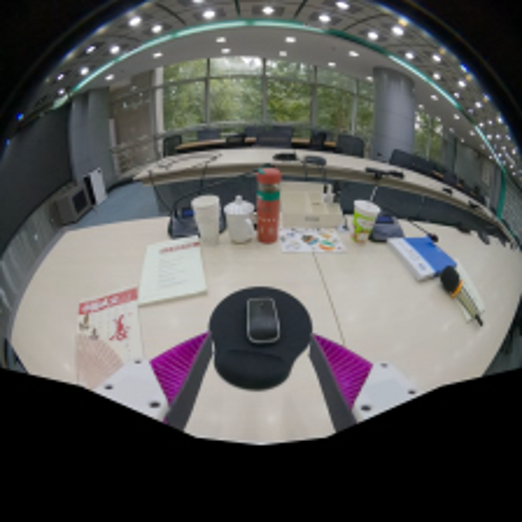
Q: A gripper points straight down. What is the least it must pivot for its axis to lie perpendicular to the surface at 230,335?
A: 1 deg
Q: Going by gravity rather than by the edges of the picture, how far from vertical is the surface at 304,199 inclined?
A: 60 deg
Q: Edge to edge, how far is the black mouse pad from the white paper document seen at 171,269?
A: 57 mm
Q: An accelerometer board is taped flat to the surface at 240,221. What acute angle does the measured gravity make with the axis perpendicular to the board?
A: 88 deg
